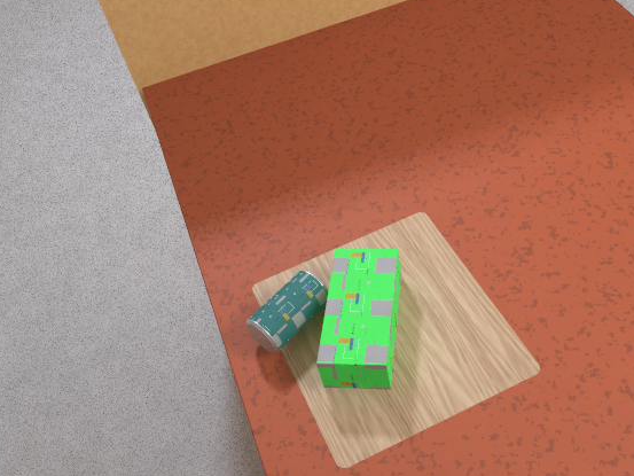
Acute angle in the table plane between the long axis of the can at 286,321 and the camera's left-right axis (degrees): 47
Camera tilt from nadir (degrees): 42
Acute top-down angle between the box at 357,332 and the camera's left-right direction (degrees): 82
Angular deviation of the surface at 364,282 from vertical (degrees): 90
